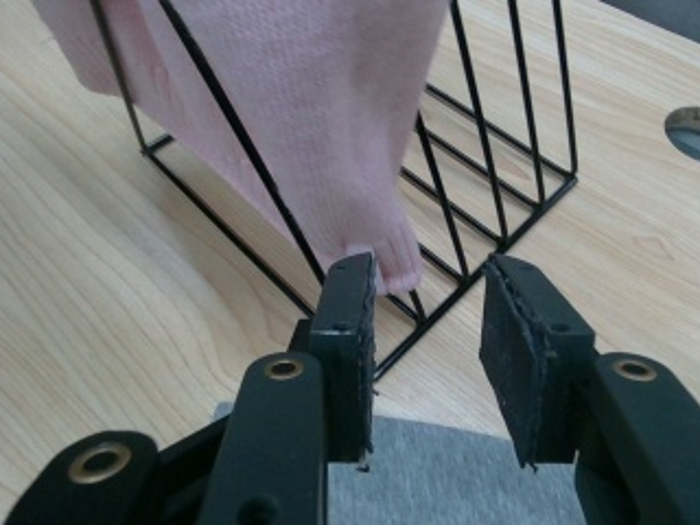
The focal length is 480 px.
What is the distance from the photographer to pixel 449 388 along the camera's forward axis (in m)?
0.20

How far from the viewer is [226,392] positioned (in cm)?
20.9

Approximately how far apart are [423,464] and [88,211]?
215 millimetres

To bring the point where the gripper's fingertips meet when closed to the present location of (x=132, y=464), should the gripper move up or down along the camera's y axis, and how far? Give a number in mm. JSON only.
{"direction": "down", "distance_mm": 17}

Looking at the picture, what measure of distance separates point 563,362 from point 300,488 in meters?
0.05

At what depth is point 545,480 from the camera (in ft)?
0.57

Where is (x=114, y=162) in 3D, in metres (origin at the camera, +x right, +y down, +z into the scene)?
(-0.133, -0.057, 0.282)

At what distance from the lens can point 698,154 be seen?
0.26m

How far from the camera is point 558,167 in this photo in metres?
0.26

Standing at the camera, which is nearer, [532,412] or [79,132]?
[532,412]

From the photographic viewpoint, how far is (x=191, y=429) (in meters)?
0.20

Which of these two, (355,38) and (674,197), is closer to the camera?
(355,38)

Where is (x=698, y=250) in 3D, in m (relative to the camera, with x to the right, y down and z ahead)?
(0.180, -0.006, 0.230)

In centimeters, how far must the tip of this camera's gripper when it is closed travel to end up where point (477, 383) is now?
10.9

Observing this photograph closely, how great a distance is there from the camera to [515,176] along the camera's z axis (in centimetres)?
26.1

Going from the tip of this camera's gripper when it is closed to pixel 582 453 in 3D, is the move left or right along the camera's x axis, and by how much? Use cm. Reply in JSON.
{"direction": "right", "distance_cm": 1.9}

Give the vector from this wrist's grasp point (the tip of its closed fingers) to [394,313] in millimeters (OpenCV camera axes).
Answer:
(3, 18, 111)

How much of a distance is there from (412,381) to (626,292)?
11.5 cm

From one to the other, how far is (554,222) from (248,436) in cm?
22.6

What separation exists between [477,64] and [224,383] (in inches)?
9.99

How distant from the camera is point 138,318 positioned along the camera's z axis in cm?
23.0

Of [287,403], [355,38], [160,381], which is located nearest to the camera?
[287,403]

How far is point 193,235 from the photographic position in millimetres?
253

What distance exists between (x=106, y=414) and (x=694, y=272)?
281mm

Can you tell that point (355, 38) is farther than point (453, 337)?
No

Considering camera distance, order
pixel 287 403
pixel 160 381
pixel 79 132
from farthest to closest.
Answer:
pixel 79 132, pixel 160 381, pixel 287 403

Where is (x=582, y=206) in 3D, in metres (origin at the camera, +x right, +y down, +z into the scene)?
(0.127, -0.030, 0.248)
